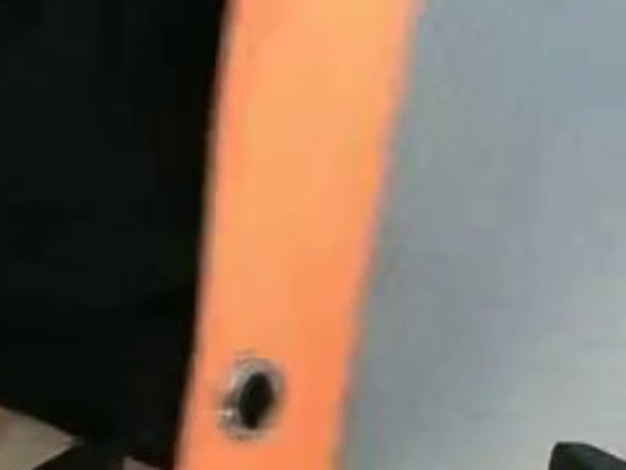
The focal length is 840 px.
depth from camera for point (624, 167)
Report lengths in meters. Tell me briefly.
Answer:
0.203m.
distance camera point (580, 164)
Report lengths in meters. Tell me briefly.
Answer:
About 0.201m.
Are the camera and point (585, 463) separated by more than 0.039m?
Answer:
yep
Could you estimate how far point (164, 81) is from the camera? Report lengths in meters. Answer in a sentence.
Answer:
The camera is 0.148m from point (164, 81).
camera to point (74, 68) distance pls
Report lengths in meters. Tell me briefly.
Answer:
0.143m or so.
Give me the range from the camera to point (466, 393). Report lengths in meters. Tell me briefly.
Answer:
Roughly 0.181m from the viewpoint.
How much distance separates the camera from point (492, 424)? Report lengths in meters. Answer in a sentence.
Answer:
I'd estimate 0.180m.
